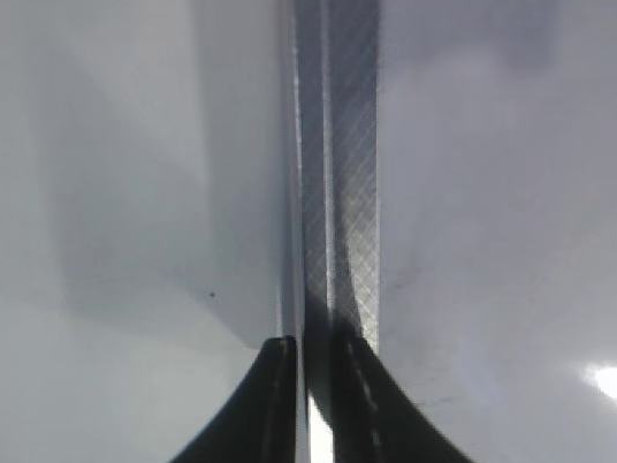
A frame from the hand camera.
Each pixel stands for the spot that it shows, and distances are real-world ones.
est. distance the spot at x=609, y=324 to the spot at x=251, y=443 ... 11 centimeters
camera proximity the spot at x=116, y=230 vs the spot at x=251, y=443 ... The spot at x=251, y=443
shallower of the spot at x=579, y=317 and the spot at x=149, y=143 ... The spot at x=149, y=143
